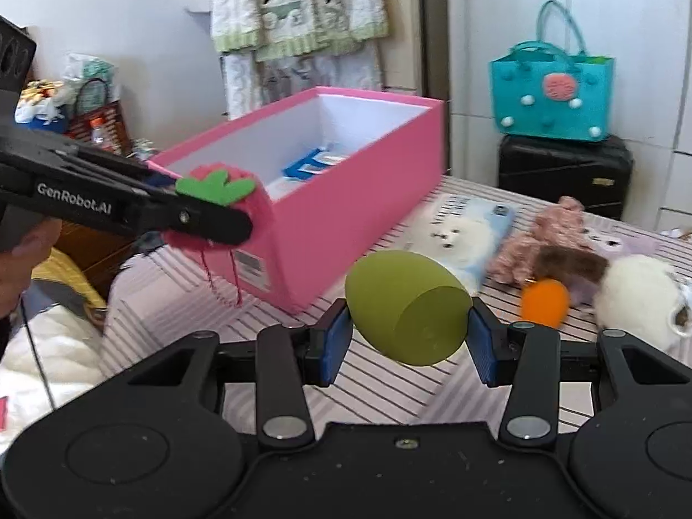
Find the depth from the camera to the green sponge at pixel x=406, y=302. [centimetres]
12.4 centimetres
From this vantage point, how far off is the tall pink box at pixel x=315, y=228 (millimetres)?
331 millimetres
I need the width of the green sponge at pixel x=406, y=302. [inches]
1.8 inches
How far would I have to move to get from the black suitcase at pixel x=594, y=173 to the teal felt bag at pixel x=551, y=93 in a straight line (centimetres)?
22.1 centimetres
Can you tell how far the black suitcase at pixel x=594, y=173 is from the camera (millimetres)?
931 millimetres
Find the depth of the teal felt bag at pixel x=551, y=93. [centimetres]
90.5 centimetres
